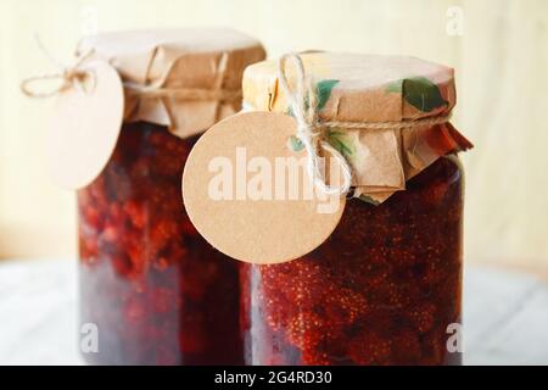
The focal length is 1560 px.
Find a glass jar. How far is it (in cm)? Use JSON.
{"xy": [146, 206], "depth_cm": 65.7}
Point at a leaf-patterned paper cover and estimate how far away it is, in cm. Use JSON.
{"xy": [370, 105], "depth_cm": 55.8}
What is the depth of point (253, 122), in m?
0.564
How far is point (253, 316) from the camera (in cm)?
61.2
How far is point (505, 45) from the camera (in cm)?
81.0
